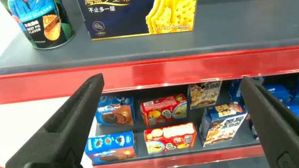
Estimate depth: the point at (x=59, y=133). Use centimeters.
Approximately 7.6 centimeters.
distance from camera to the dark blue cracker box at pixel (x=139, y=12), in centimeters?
It's about 22.3 centimeters away.
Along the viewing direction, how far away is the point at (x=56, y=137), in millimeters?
Estimated at 74 millimeters.
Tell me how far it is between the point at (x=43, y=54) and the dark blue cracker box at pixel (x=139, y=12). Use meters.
Around 0.134 meters, point to point.
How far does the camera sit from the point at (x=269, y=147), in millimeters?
It's roughly 87 millimeters from the lens.
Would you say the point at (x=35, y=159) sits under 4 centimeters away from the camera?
Nope
